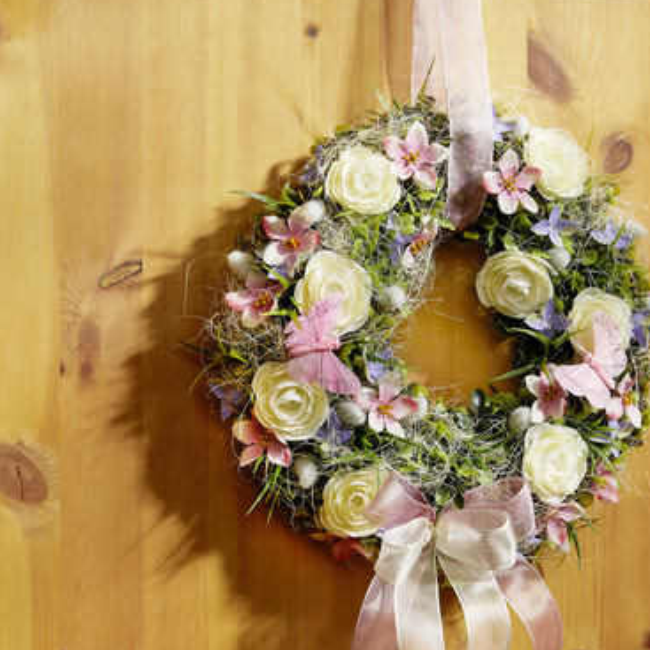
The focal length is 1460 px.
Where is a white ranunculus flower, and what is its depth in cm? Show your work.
Pixel: (337, 282)
Edge pixels: (309, 261), (367, 316)
Apparent size = sqrt((367 - 309)**2 + (316 - 261)**2) = 80 px
Actual size ~ 4.6 cm
Depth = focal length * actual size / apparent size = 1460 * 4.6 / 80 = 83.9 cm
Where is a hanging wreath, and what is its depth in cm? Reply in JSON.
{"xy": [424, 441], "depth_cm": 86.3}
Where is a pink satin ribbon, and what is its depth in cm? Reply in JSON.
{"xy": [450, 13], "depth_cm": 89.7}
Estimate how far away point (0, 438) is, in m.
0.875
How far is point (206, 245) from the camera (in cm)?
89.9
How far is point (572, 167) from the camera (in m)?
0.884
